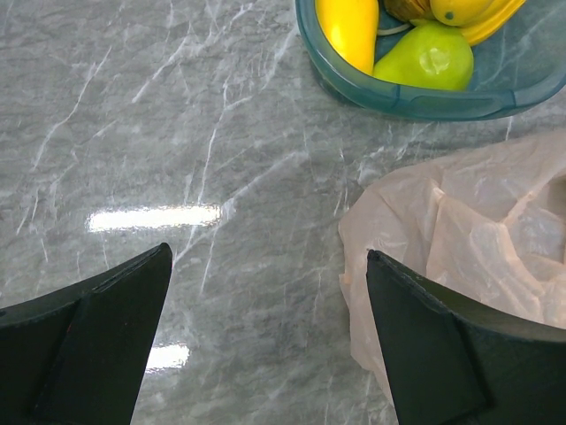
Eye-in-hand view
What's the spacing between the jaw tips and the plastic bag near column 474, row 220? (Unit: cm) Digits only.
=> 16
